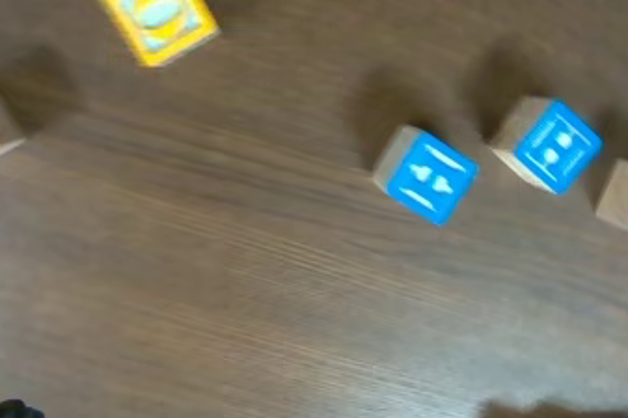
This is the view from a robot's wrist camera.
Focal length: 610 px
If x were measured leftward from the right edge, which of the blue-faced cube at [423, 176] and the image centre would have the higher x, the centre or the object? the centre
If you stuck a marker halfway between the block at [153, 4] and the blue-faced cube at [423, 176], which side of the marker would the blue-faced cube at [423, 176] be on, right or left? right
